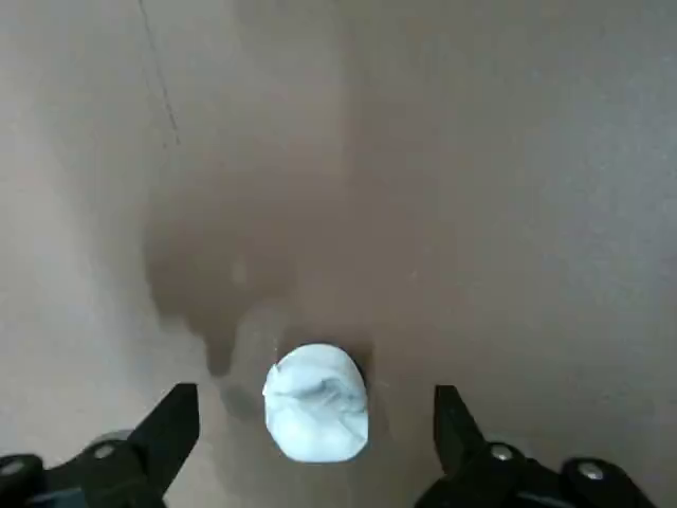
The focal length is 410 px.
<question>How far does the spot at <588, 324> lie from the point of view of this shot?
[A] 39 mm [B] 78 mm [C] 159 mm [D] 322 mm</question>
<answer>C</answer>
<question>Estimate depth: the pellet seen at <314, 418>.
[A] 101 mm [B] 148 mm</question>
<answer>B</answer>
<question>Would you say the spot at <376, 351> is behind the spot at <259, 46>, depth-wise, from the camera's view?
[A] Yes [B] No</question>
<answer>A</answer>
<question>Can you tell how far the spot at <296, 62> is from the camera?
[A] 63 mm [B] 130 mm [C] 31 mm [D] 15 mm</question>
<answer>B</answer>
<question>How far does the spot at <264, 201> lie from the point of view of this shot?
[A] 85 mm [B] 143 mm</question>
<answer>B</answer>
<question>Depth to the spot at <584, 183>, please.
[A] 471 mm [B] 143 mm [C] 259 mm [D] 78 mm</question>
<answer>B</answer>
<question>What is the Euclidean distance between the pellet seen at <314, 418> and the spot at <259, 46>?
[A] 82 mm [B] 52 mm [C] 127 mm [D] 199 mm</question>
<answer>C</answer>
